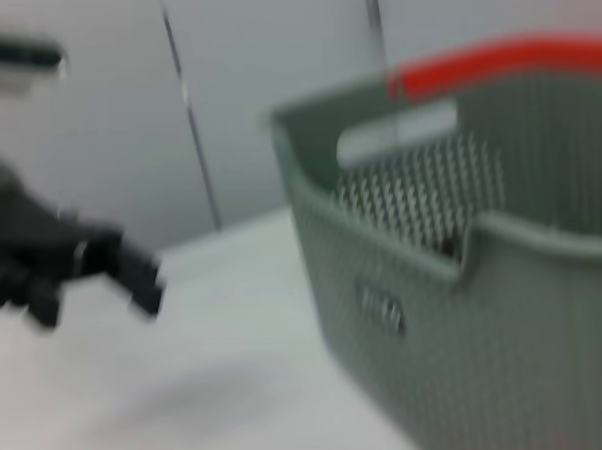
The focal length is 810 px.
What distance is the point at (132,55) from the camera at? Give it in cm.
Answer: 89.9 cm.
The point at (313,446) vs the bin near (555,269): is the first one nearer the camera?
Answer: No.
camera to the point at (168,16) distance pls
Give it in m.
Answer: 0.895 m.
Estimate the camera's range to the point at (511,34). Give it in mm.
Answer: 734 mm.
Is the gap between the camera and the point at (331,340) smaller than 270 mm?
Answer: No.
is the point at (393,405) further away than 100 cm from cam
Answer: No.
